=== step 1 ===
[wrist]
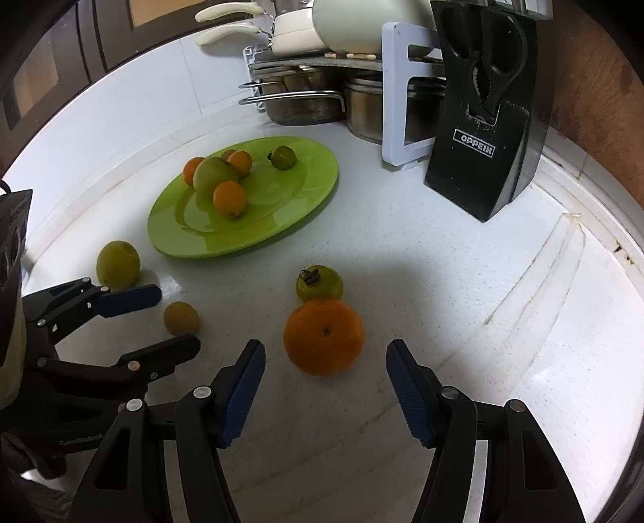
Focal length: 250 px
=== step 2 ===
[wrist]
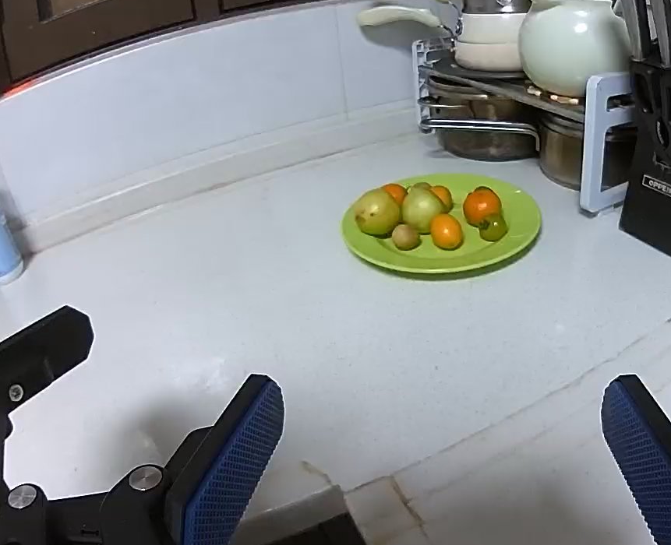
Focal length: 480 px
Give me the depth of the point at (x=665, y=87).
Estimated at 32.0 cm.
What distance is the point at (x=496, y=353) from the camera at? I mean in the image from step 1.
The camera is 13.1 cm from the point at (x=496, y=353).
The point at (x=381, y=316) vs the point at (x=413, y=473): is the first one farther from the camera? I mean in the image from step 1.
yep
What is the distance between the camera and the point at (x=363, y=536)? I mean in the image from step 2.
About 25.9 cm from the camera.
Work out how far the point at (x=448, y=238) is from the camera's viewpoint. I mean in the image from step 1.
19.2 cm or so.
